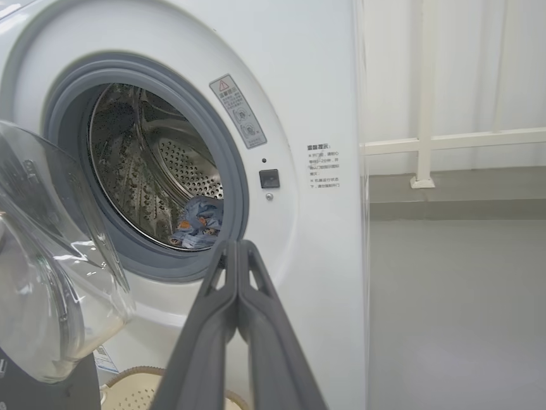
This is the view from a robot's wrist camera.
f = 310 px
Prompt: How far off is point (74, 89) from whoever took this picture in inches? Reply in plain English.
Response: By my estimate, point (74, 89) is 14.8 in from the camera.

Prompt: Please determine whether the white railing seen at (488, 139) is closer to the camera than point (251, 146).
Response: No.

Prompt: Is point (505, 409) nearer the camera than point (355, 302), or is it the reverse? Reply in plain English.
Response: Of point (355, 302) and point (505, 409), the one nearer the lens is point (355, 302).

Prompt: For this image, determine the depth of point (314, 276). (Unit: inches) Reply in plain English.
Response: In camera coordinates, point (314, 276) has a depth of 15.1 in.

